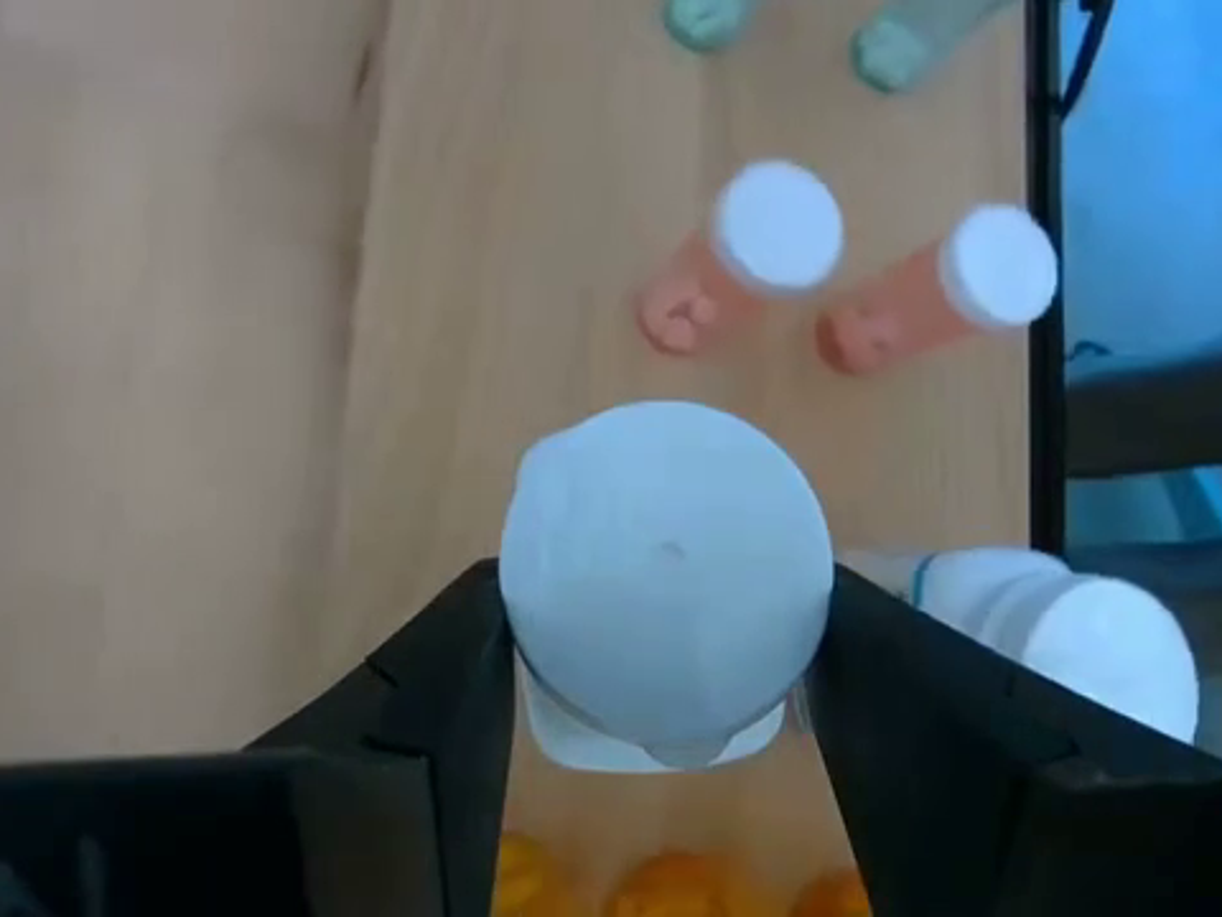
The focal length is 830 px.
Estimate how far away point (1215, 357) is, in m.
0.825
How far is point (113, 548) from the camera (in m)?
0.220
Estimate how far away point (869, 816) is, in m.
0.085
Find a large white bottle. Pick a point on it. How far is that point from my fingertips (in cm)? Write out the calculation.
Where the fingertips would meet: at (666, 610), depth ≈ 11.0 cm
Large white bottle: at (665, 556), depth ≈ 9.1 cm
Forward = object depth - fingertip depth = 9.1 - 11.0 = -1.9 cm
Right of the fingertips ≈ -0.2 cm
Down from the fingertips ≈ -0.9 cm
Straight-line distance = sqrt(forward^2 + right^2 + down^2) = sqrt((-1.9)^2 + (-0.2)^2 + (-0.9)^2) = 2.1 cm
